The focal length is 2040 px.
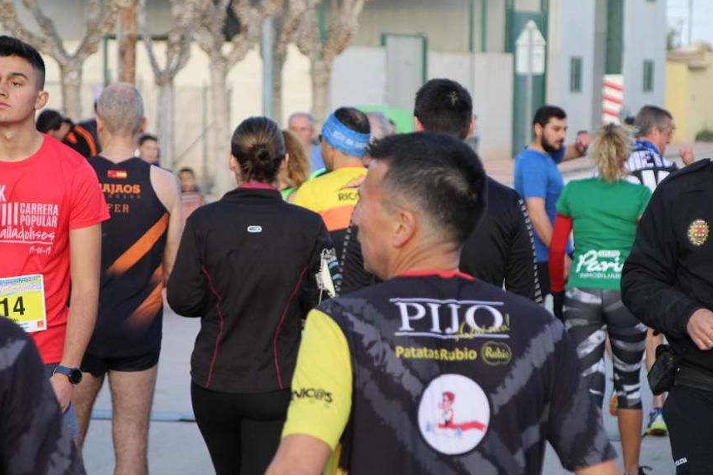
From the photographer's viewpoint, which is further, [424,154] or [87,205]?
[87,205]

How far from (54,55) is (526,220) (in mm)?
21201

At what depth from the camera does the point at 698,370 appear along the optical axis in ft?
25.1

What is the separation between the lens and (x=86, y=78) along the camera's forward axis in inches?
1937

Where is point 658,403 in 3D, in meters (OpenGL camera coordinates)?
(2.06, -1.13, -13.95)

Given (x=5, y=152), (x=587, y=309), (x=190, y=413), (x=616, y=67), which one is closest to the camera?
(x=5, y=152)

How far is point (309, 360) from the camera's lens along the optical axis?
14.5 ft

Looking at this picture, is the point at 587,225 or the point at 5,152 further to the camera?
the point at 587,225

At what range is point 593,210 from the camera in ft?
38.4

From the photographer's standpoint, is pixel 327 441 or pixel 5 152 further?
pixel 5 152

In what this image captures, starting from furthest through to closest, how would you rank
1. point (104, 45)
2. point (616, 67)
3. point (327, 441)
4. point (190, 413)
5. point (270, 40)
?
point (616, 67) > point (104, 45) > point (270, 40) > point (190, 413) > point (327, 441)

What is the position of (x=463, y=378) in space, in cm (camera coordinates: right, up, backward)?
(24, -31, -449)

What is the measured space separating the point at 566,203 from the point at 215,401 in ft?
12.4

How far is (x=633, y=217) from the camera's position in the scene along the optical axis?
38.3ft

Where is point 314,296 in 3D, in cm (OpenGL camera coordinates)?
(-18, -25, -881)

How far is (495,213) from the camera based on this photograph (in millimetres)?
8344

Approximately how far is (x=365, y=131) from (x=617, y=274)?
1.86m

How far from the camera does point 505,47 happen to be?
63.8m

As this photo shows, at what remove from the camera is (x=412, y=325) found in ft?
14.8

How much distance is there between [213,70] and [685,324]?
31.8 metres

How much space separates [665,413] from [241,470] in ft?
6.46

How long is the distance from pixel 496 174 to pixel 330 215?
43.4 meters

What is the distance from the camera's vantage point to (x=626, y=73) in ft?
239
